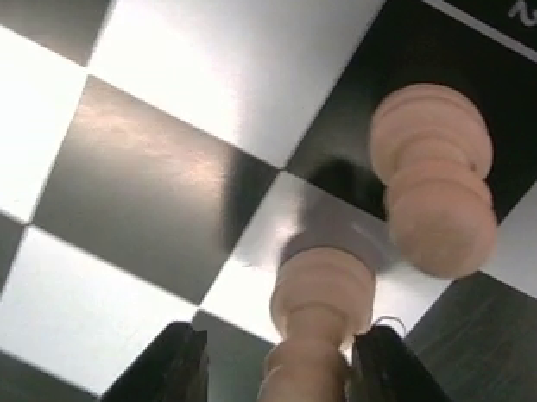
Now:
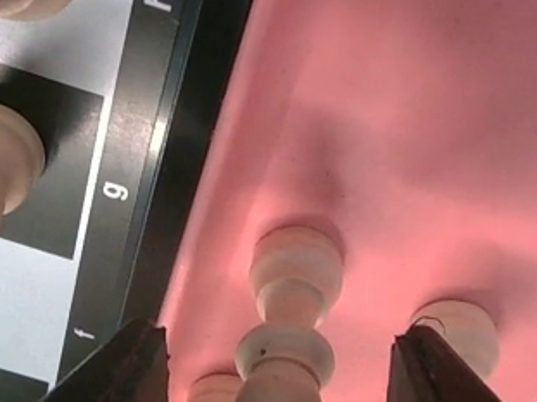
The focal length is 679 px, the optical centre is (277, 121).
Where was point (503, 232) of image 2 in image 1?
out of view
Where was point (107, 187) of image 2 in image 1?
out of view
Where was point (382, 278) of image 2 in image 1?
out of view
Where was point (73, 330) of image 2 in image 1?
out of view
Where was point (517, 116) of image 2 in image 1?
out of view
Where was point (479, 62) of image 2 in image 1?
out of view
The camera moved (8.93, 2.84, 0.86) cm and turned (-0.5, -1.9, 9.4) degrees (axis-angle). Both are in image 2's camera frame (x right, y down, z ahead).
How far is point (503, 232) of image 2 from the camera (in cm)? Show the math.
Same point in image 1: out of view, so can't triangulate
Depth ≈ 11.5 cm
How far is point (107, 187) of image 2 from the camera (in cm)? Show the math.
Same point in image 1: out of view, so can't triangulate
Depth ≈ 10.2 cm
